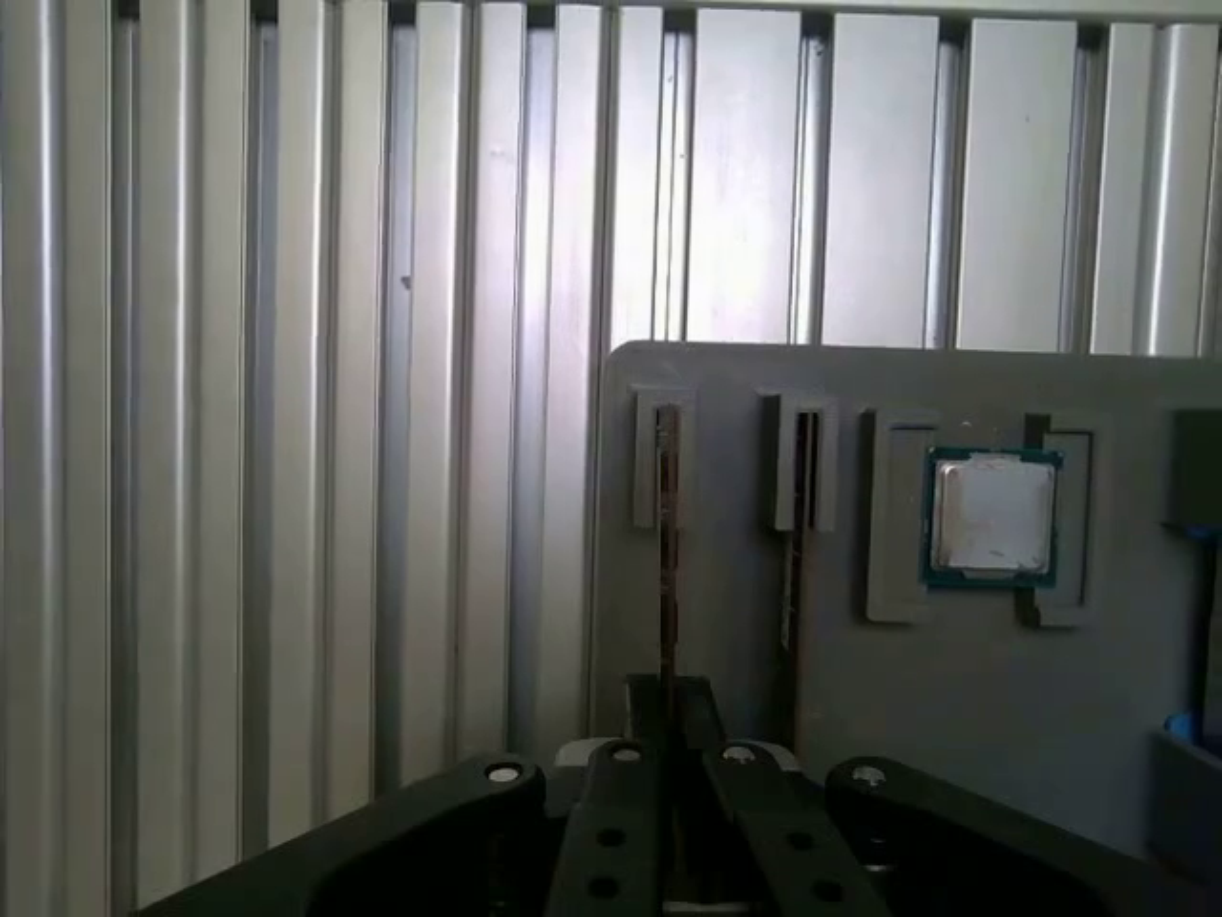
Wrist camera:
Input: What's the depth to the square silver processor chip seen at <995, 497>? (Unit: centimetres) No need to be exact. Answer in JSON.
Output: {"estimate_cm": 20}
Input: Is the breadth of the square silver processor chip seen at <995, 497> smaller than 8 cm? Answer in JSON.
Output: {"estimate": true}
